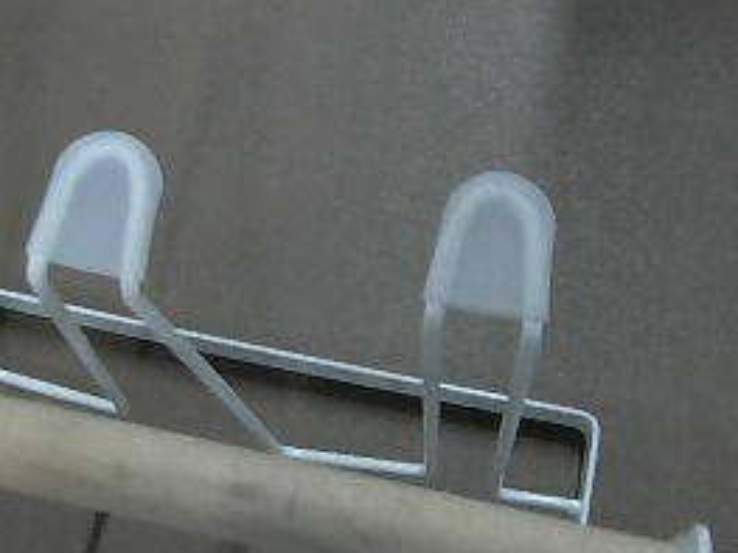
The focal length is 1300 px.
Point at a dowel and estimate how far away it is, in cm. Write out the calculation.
Location: (161, 472)
Edges: (52, 500), (73, 410)
Span in the image = sqrt((73 - 52)**2 + (500 - 410)**2) = 92 px
True span ~ 1.3 cm
Distance = focal length * true span / span in the image = 1300 * 1.3 / 92 = 18.4 cm
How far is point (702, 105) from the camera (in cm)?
40.2
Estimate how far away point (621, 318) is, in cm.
37.9
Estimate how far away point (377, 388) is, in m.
0.371
